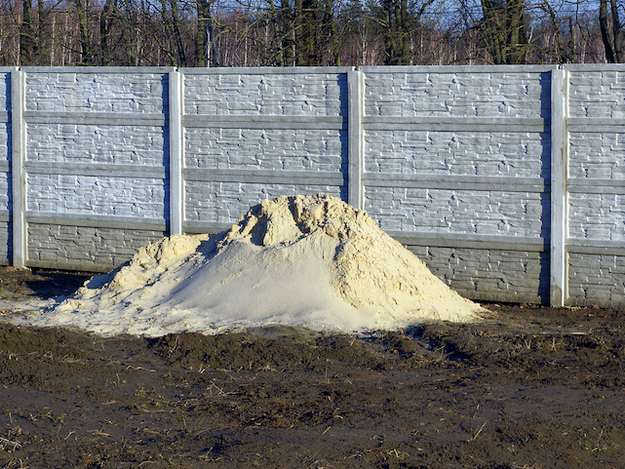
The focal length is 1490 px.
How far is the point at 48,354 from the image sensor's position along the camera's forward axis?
41.3 ft

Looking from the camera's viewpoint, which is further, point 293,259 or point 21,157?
point 21,157

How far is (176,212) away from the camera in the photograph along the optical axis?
2007 cm

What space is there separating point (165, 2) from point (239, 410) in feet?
91.5

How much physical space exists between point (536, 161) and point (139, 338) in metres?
5.82

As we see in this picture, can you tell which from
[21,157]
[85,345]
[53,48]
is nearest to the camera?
[85,345]

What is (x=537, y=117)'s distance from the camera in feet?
56.8

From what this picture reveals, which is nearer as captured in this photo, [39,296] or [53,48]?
[39,296]

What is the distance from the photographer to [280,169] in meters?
19.2

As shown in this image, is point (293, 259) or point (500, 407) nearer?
point (500, 407)

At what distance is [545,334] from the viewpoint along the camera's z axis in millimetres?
14199

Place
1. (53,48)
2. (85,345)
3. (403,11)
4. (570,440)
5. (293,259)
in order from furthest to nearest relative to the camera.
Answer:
(53,48) → (403,11) → (293,259) → (85,345) → (570,440)

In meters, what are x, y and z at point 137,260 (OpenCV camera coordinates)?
(-2.05, 0.31, 17.55)

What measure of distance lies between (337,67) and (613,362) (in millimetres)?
7201

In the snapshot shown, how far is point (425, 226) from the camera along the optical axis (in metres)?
18.4

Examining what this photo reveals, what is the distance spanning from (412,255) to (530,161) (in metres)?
1.78

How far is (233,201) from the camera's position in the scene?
19683 millimetres

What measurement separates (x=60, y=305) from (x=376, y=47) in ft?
166

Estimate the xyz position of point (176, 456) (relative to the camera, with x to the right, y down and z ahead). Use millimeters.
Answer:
(-763, 1252, 8403)

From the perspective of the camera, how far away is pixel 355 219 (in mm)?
16643

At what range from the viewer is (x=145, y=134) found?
20.2m

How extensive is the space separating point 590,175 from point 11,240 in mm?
9165

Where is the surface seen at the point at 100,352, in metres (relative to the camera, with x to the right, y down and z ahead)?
(-1.85, 1.03, 13.05)
